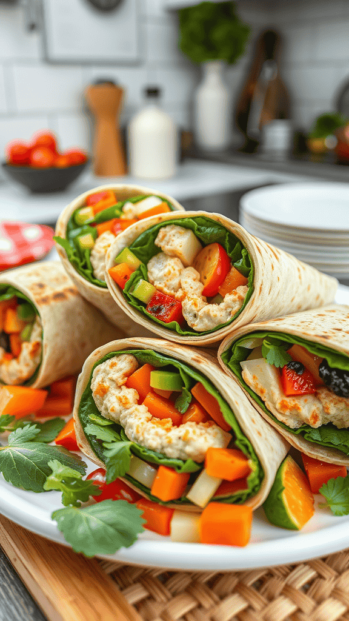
Before the grasp: does the grilled vegetable wrap at (199,308) fit within a 50 mm grip aperture? Yes or no? Answer: No.
Before the grasp: does the tortilla wrap at (264,280) fit within a 26 mm grip aperture? Yes or no? Answer: No.
